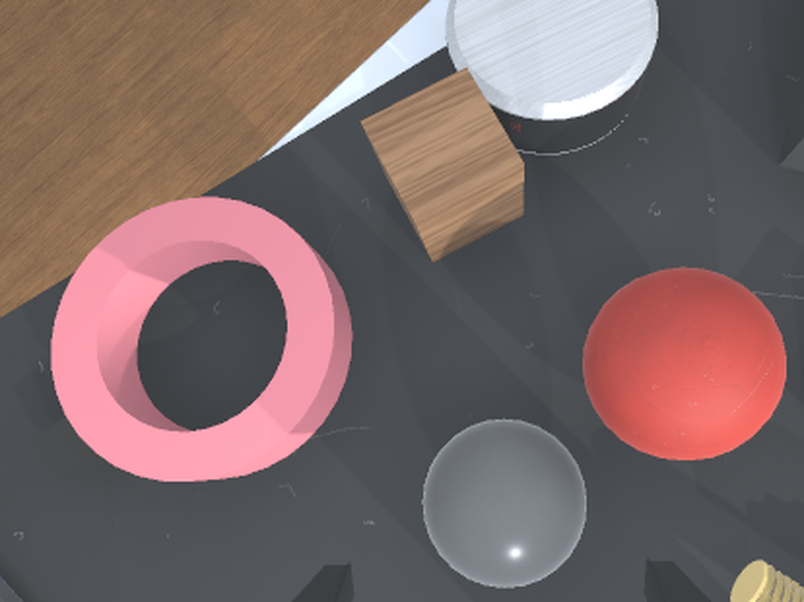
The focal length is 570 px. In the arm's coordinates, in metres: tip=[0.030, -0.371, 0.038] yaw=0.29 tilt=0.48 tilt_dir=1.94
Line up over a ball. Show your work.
Ball: pixel (503, 503)
Spot straight below the gripper: (502, 553)
Offset right in the image ≈ 0.000 m
Offset up in the image ≈ 0.015 m
Image right, in the arm's axes = (cos(yaw), sin(yaw)) = (cos(0.29), sin(0.29)) = (0.958, 0.286)
Image up, in the arm's axes = (-sin(yaw), cos(yaw)) = (-0.286, 0.958)
Move = offset right · image right + offset up · image up = 0.000 · (0.958, 0.286) + 0.015 · (-0.286, 0.958) = (-0.004, 0.014) m
Target = tip + move = (0.030, -0.371) + (-0.004, 0.014) = (0.026, -0.357) m
Distance to move = √((-0.004)² + 0.014²) = 0.015 m
Lined up already (within 0.02 m)? 0.015 < 0.02, so yes
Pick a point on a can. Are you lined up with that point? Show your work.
Can: pixel (554, 37)
Spot straight below the gripper: (502, 553)
Offset right in the image ≈ 0.023 m
Offset up in the image ≈ 0.189 m
Image right, in the arm's axes = (cos(yaw), sin(yaw)) = (cos(0.29), sin(0.29)) = (0.958, 0.286)
Image up, in the arm's axes = (-sin(yaw), cos(yaw)) = (-0.286, 0.958)
Move = offset right · image right + offset up · image up = 0.023 · (0.958, 0.286) + 0.189 · (-0.286, 0.958) = (-0.032, 0.188) m
Target = tip + move = (0.030, -0.371) + (-0.032, 0.188) = (-0.002, -0.183) m
Distance to move = √((-0.032)² + 0.188²) = 0.191 m
Lined up (within 0.02 m)? 0.191 ≥ 0.02, so no
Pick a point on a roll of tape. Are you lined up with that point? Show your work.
Roll of tape: pixel (121, 311)
Spot straight below the gripper: (502, 553)
Offset right in the image ≈ -0.156 m
Offset up in the image ≈ 0.089 m
Image right, in the arm's axes = (cos(yaw), sin(yaw)) = (cos(0.29), sin(0.29)) = (0.958, 0.286)
Image up, in the arm's axes = (-sin(yaw), cos(yaw)) = (-0.286, 0.958)
Move = offset right · image right + offset up · image up = -0.156 · (0.958, 0.286) + 0.089 · (-0.286, 0.958) = (-0.175, 0.041) m
Target = tip + move = (0.030, -0.371) + (-0.175, 0.041) = (-0.145, -0.330) m
Distance to move = √((-0.175)² + 0.041²) = 0.180 m
Lined up (within 0.02 m)? 0.180 ≥ 0.02, so no
